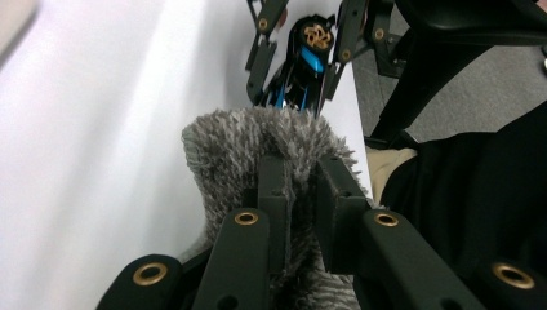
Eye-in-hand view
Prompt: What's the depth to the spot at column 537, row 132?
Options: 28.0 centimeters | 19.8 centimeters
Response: 28.0 centimeters

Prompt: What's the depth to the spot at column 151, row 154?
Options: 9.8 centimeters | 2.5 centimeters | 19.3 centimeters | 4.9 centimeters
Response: 19.3 centimeters

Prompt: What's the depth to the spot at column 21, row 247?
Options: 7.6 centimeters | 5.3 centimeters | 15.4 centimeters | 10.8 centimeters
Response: 15.4 centimeters

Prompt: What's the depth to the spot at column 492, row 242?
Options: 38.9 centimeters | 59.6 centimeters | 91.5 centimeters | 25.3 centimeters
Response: 25.3 centimeters

